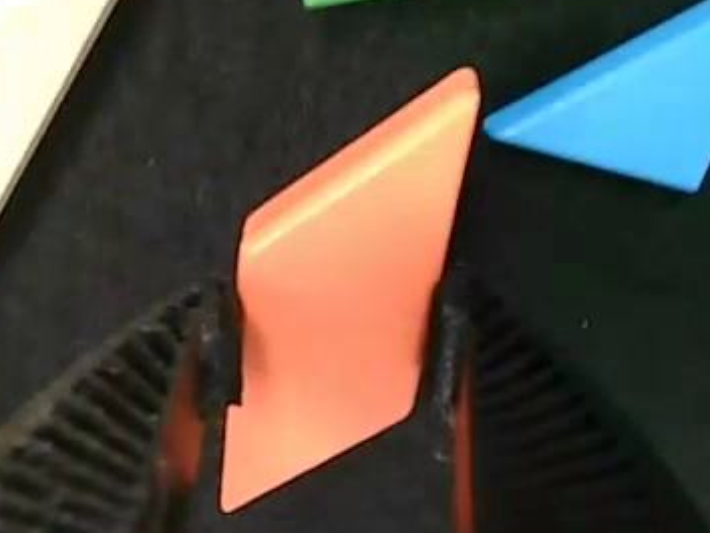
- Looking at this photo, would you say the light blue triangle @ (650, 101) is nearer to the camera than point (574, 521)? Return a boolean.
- False
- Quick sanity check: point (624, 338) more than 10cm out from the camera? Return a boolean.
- True
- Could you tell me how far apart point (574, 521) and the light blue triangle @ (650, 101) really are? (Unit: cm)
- Straight line: 7cm.
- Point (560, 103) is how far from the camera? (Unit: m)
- That's 0.13m.
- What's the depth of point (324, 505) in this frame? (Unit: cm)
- The camera is 17cm from point (324, 505).
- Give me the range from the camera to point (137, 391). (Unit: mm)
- Point (137, 391) sits about 101mm away.
